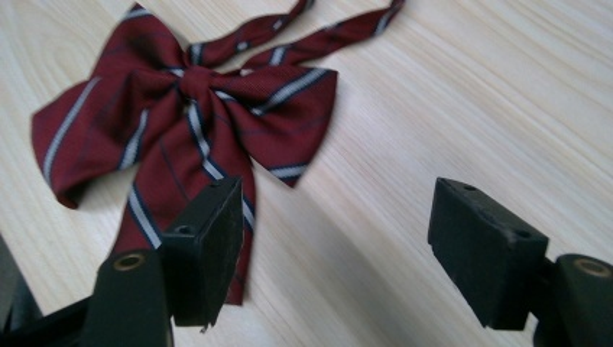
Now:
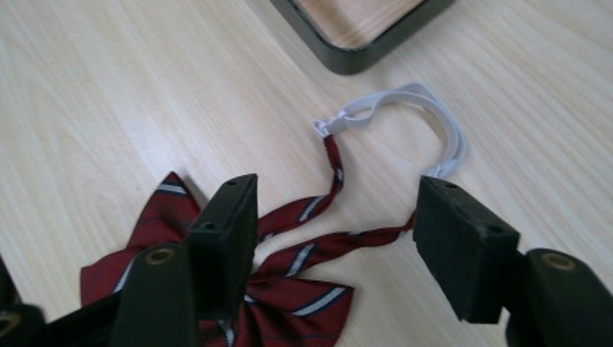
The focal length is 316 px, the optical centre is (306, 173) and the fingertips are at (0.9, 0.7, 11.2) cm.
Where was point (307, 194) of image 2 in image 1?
[274, 10]
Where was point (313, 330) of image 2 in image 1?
[296, 122]
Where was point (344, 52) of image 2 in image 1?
out of view
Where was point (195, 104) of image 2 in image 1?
out of view
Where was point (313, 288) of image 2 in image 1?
[292, 69]
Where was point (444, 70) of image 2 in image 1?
out of view
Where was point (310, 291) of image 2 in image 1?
[289, 72]
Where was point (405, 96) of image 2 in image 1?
out of view
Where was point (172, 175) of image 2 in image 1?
[138, 6]
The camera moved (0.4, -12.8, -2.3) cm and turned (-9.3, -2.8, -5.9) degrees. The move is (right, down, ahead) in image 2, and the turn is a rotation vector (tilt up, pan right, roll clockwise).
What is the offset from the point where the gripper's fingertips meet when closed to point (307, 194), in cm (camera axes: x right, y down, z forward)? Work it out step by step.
In image 1: (274, 10)
Lens distortion: small
With the camera's turn undone = (274, 10) rotated by (9.3, 2.8, 5.9) degrees = (308, -63)
Disparity in y = -63 − 194 = -257 px
Pixels from centre = -63 − 173 = -236 px
Depth = (focal length × move down − pixels from centre × move ahead) / disparity = (316 × (-12.8) − (-236) × (-2.3)) / (-257) = (-4044.8 − 542.8) / (-257) = -4587.6 / (-257) = 17.9 cm
Right of the camera = (x − centre x) × depth / focal length = (307 − 306) × 17.9 / 316 = 0.1 cm
Down from the camera = (y − centre y) × depth / focal length = (194 − 173) × 17.9 / 316 = 1.2 cm
Offset = (right, down, depth) − fingertips = (0.1, 1.2, 17.9) − (0.9, 0.7, 11.2) = (-0.8, 0.5, 6.7) cm
Between the fingers? no
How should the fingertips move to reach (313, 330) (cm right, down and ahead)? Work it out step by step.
In image 1: (296, 122)
Lens distortion: small
With the camera's turn undone = (296, 122) rotated by (9.3, 2.8, 5.9) degrees = (320, 68)
Disparity in y = 68 − 330 = -262 px
Pixels from centre = 68 − 173 = -105 px
Depth = (focal length × move down − pixels from centre × move ahead) / disparity = (316 × (-12.8) − (-105) × (-2.3)) / (-262) = (-4044.8 − 241.5) / (-262) = -4286.3 / (-262) = 16.4 cm
Right of the camera = (x − centre x) × depth / focal length = (313 − 306) × 16.4 / 316 = 0.4 cm
Down from the camera = (y − centre y) × depth / focal length = (330 − 173) × 16.4 / 316 = 8.1 cm
Offset = (right, down, depth) − fingertips = (0.4, 8.1, 16.4) − (0.9, 0.7, 11.2) = (-0.5, 7.4, 5.2) cm
Between the fingers? no
